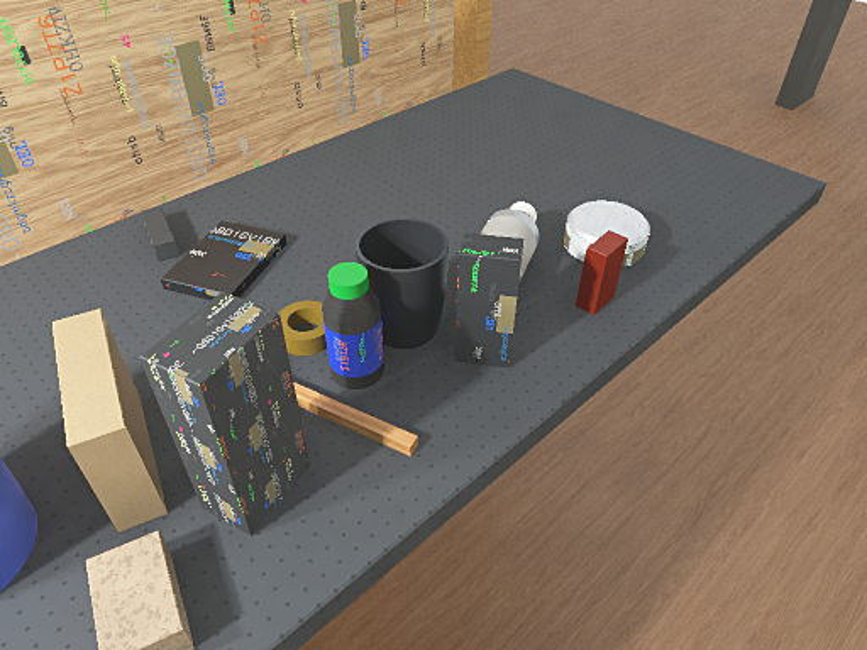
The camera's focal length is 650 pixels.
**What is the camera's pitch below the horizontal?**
42 deg.

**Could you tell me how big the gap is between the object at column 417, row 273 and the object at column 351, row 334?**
0.7 cm.

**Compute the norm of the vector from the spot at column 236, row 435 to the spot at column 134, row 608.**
11.6 cm.

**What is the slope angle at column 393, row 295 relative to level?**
88 deg.

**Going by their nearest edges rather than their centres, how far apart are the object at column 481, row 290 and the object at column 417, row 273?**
1.4 cm.

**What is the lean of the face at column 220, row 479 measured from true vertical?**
0 deg.

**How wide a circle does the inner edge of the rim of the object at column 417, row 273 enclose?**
7.2 cm.

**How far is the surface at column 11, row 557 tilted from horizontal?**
88 deg.

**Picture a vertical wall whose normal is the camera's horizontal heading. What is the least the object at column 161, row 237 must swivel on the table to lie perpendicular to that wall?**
28 deg.

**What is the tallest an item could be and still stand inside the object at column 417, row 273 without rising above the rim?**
9.0 cm.

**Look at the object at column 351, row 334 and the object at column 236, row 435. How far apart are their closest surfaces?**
7.8 cm.

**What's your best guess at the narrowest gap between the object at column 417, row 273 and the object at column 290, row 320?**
2.8 cm.

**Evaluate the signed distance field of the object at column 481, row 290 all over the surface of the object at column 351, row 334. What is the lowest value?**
6.2 cm.

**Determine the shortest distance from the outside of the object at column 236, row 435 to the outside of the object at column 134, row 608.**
3.5 cm.

